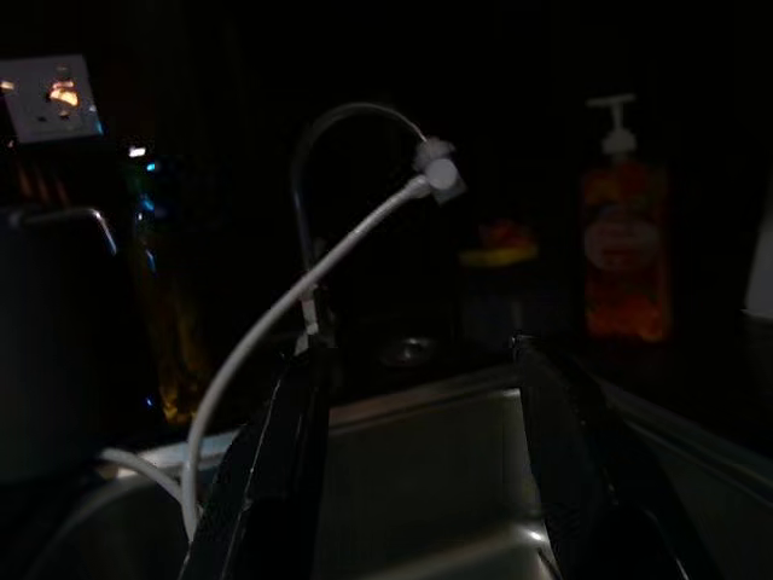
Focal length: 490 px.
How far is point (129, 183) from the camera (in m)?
0.517
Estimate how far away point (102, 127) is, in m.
0.540
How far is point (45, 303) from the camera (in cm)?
43.3
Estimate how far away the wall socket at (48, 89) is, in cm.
50.2
